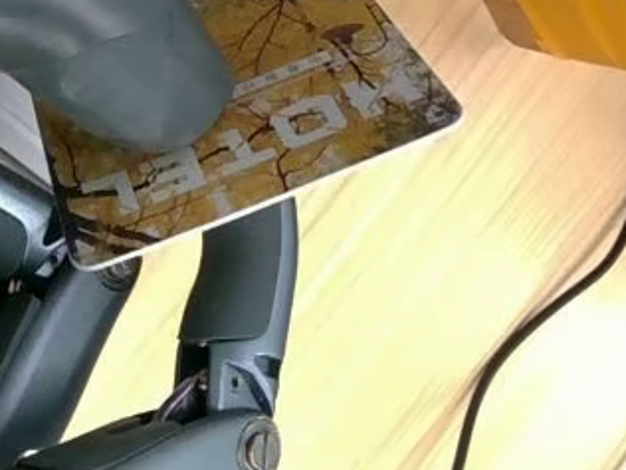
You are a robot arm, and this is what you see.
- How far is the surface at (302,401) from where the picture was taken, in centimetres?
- That's 29.3 centimetres.
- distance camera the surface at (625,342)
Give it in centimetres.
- Maybe 40.0 centimetres.
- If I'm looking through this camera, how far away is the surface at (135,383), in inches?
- It's 9.9 inches away.
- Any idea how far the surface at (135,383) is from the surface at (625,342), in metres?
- My estimate is 0.242 metres.
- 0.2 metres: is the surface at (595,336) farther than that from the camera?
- yes
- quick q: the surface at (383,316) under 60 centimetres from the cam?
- yes
